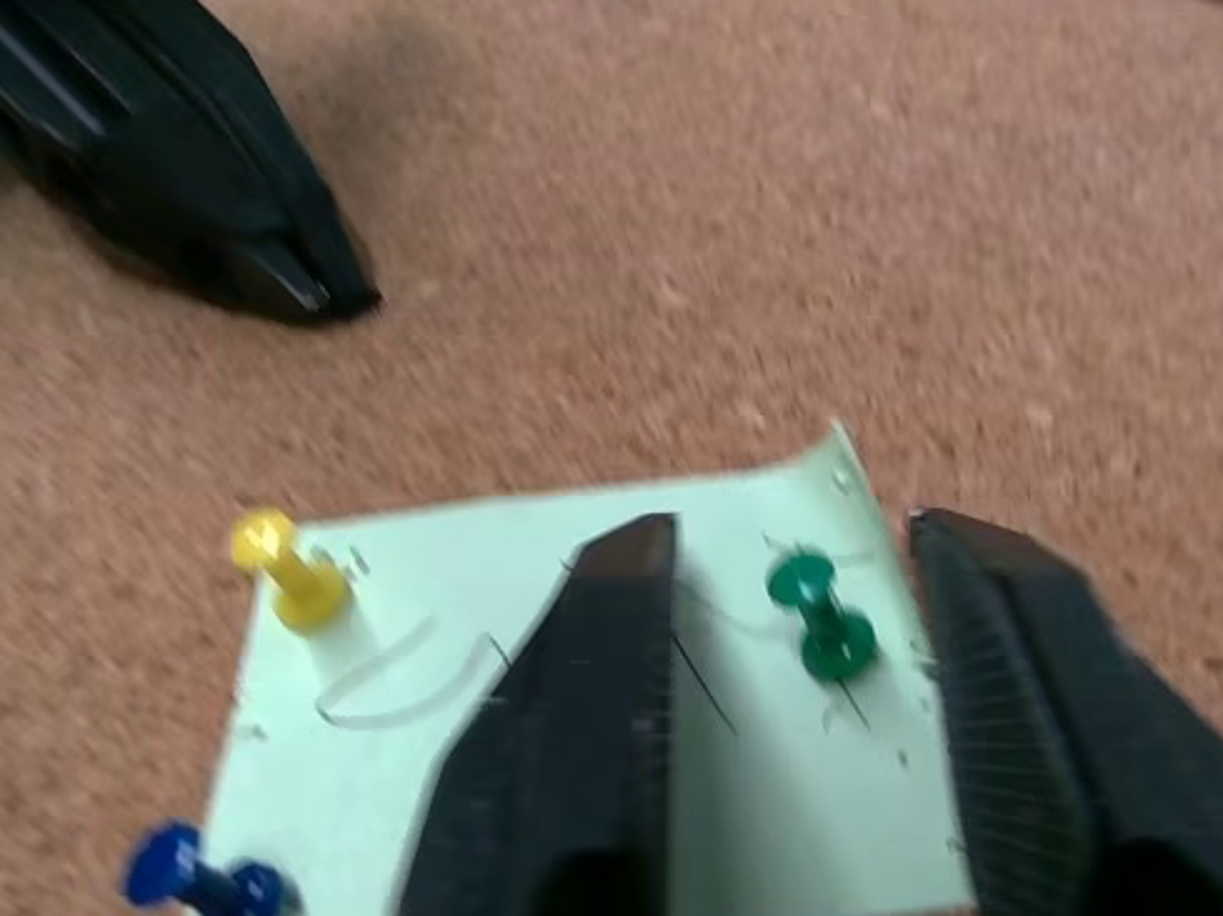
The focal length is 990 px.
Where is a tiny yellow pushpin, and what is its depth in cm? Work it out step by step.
Pixel: (313, 591)
Edge pixels: (238, 522), (333, 618)
Size in pixels = √((333 − 238)² + (618 − 522)²) = 135 px
True size ≈ 1.5 cm
Distance = focal length × true size ÷ size in pixels = 990 × 1.5 ÷ 135 = 11.0 cm
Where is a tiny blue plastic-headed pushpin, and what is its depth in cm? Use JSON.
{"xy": [246, 904], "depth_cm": 8.4}
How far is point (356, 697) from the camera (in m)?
0.10
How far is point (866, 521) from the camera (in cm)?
11.2
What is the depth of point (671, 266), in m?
0.14
